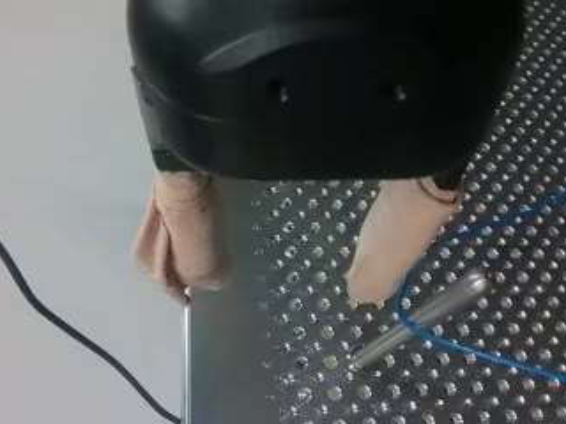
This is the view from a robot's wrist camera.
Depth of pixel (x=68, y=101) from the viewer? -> I'd estimate 416 mm.
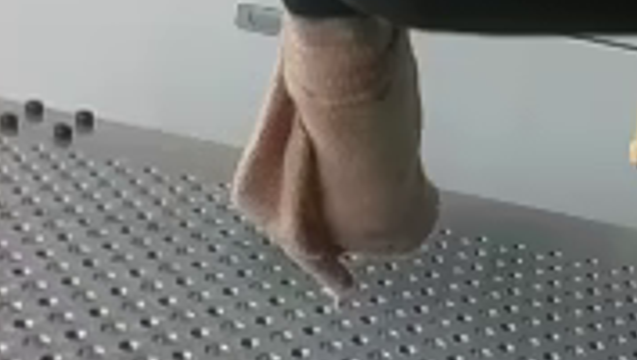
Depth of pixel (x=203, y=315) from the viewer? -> I'd estimate 457 mm.
